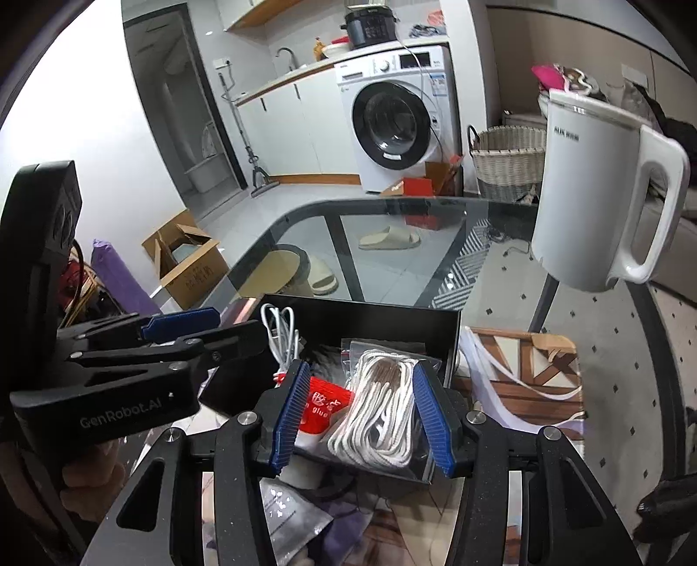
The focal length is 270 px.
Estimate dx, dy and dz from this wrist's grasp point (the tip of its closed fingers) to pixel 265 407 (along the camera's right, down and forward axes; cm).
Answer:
(-3.5, 0.1, -4.5)

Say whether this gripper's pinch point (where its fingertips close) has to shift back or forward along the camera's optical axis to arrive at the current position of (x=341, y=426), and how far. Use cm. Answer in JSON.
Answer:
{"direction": "forward", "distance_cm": 3.2}

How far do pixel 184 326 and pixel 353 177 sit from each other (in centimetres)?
169.8

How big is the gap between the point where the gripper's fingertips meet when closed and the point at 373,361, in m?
0.07

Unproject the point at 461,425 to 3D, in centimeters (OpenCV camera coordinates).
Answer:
(3.2, 3.9, 7.3)

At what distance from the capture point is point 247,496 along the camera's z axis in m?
0.05

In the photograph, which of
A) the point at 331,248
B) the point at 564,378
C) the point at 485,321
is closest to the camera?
the point at 564,378

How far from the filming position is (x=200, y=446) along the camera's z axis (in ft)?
0.21

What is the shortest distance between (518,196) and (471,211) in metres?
0.62

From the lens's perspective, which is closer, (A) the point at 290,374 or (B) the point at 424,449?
(A) the point at 290,374

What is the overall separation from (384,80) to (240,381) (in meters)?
1.33

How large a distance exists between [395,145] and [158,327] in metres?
1.33

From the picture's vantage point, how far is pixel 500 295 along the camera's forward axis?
74.0 centimetres

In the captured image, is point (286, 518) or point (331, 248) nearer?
point (286, 518)

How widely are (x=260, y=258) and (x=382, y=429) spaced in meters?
0.41

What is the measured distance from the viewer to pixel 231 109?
5.230 feet

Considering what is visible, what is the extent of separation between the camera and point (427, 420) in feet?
0.31

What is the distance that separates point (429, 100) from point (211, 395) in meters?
1.28

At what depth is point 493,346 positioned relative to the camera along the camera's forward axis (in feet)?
0.75

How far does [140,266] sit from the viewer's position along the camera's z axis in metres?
1.07

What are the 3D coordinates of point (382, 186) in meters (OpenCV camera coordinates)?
(0.120, -0.653, 1.415)

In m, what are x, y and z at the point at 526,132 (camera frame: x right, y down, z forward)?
(0.752, -0.770, 0.856)

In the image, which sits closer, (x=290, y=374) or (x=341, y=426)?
(x=290, y=374)

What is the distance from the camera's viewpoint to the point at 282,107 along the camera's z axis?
1.45 m

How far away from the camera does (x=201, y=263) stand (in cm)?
108.2

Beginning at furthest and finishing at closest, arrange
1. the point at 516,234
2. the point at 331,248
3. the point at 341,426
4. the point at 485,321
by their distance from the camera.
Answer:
1. the point at 485,321
2. the point at 331,248
3. the point at 516,234
4. the point at 341,426

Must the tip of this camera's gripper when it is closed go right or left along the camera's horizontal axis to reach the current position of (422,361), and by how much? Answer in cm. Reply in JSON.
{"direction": "right", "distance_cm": 2.6}
